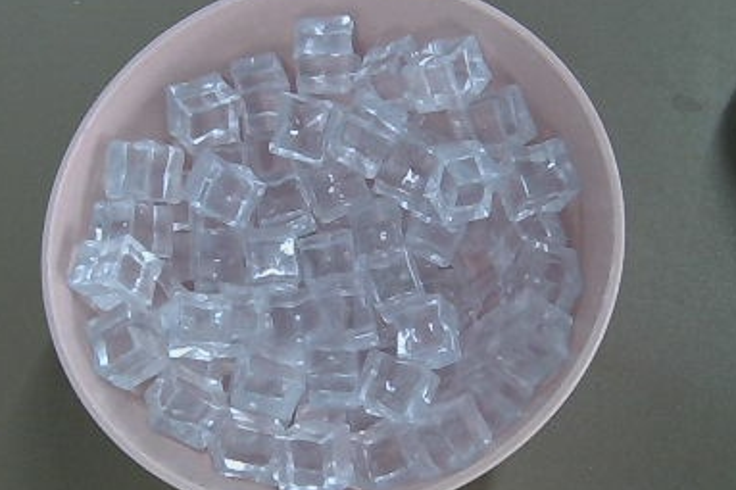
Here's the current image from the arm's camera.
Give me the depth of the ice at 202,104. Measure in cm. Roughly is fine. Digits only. 35
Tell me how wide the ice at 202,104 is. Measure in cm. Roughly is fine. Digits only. 3
